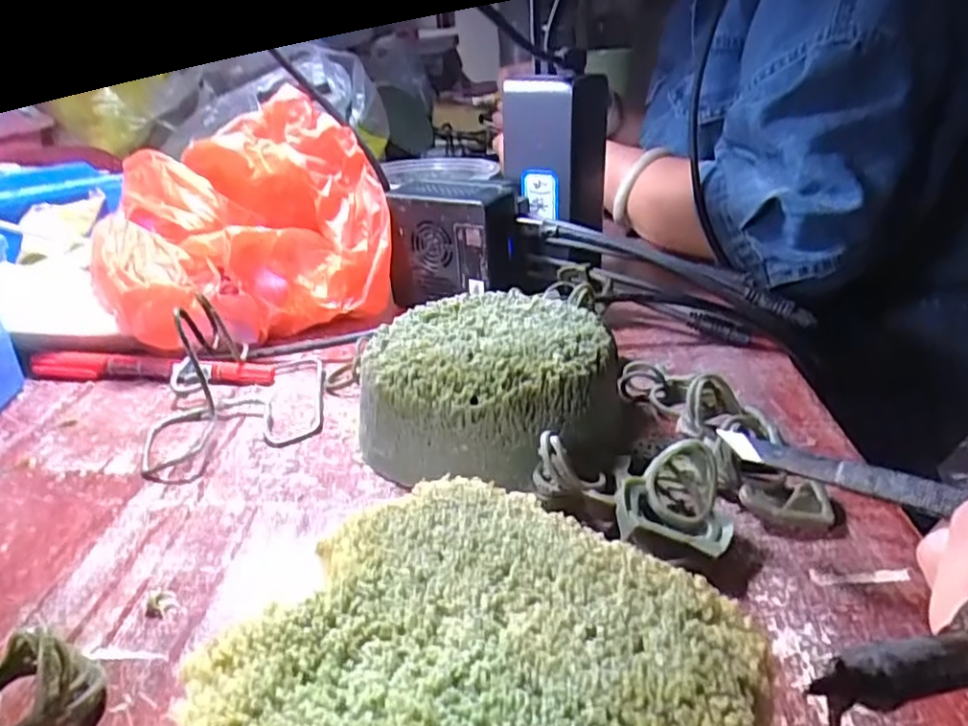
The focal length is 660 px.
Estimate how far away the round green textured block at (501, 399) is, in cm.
27.7
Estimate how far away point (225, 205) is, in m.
0.334
